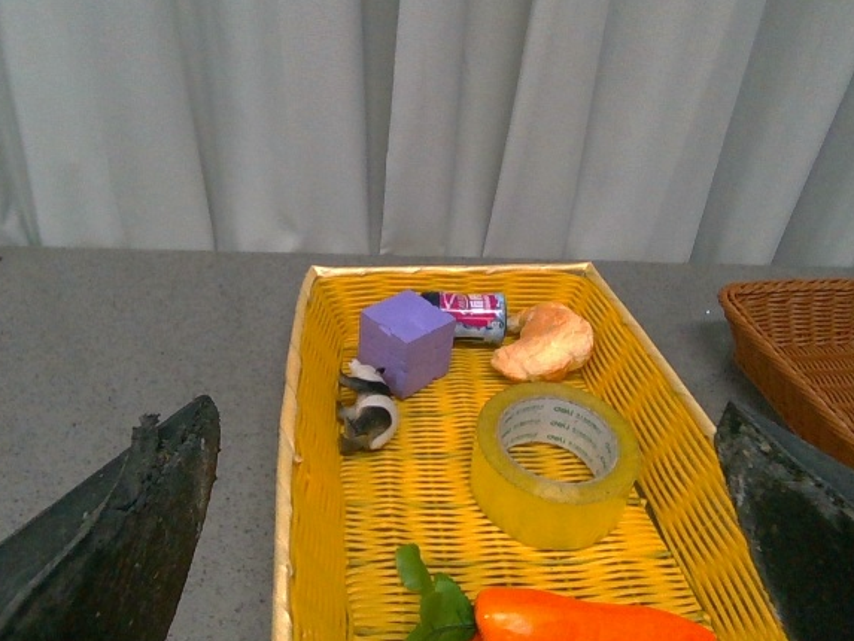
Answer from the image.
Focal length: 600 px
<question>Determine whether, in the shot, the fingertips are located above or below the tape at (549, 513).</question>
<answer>above</answer>
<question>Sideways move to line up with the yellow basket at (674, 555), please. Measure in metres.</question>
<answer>right: 0.165 metres</answer>
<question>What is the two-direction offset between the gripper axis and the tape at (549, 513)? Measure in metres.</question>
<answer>right: 0.078 metres and down: 0.226 metres</answer>
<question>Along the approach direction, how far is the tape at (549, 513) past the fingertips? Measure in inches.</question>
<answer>6.9 inches</answer>
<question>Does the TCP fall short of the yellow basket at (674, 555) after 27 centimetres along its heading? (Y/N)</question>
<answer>N</answer>
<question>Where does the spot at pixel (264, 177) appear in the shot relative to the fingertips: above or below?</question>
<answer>above</answer>
